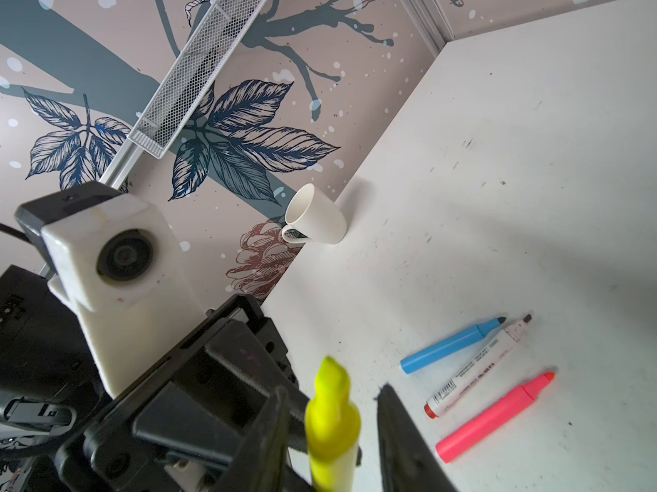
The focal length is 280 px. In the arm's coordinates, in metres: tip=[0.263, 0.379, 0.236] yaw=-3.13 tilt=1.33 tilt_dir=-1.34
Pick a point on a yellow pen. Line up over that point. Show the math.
Yellow pen: at (331, 413)
Where the gripper would land: (532, 478)
Error right in the picture ≈ 0.017 m (measured parallel to the ground, though from here the point appears left of the landing spot)
Error up in the picture ≈ -0.011 m (measured parallel to the ground, though from here the point appears above the landing spot)
Picture right, in the arm's axes = (cos(yaw), sin(yaw)) = (cos(-3.13), sin(-3.13)) = (-1.000, -0.012)
Picture up, in the arm's axes = (-sin(yaw), cos(yaw)) = (0.012, -1.000)
Move = error right · picture right + error up · picture up = 0.017 · (-1.000, -0.012) + (-0.011) · (0.012, -1.000) = (-0.017, 0.011) m
Target = tip + move = (0.263, 0.379) + (-0.017, 0.011) = (0.246, 0.390) m
Length of the move = √((-0.017)² + 0.011²) = 0.02025 m
Already lined up (within 0.02 m)? 0.02025 ≥ 0.02, so no
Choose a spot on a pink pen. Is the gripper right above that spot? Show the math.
Pink pen: at (520, 397)
Where the gripper would land: (532, 478)
Error right in the picture ≈ 0.017 m (measured parallel to the ground, though from here the point appears left of the landing spot)
Error up in the picture ≈ 0.047 m
Picture right, in the arm's axes = (cos(yaw), sin(yaw)) = (cos(-3.13), sin(-3.13)) = (-1.000, -0.012)
Picture up, in the arm's axes = (-sin(yaw), cos(yaw)) = (0.012, -1.000)
Move = error right · picture right + error up · picture up = 0.017 · (-1.000, -0.012) + 0.047 · (0.012, -1.000) = (-0.016, -0.047) m
Target = tip + move = (0.263, 0.379) + (-0.016, -0.047) = (0.247, 0.332) m
Length of the move = √((-0.016)² + (-0.047)²) = 0.050 m
Lined up (within 0.02 m)? 0.050 ≥ 0.02, so no
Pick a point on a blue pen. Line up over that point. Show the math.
Blue pen: at (464, 338)
Where the gripper would land: (532, 478)
Error right in the picture ≈ -0.012 m
Error up in the picture ≈ 0.104 m
Picture right, in the arm's axes = (cos(yaw), sin(yaw)) = (cos(-3.13), sin(-3.13)) = (-1.000, -0.012)
Picture up, in the arm's axes = (-sin(yaw), cos(yaw)) = (0.012, -1.000)
Move = error right · picture right + error up · picture up = -0.012 · (-1.000, -0.012) + 0.104 · (0.012, -1.000) = (0.013, -0.104) m
Target = tip + move = (0.263, 0.379) + (0.013, -0.104) = (0.276, 0.275) m
Length of the move = √(0.013² + (-0.104)²) = 0.105 m
Already lined up (within 0.02 m)? 0.105 ≥ 0.02, so no
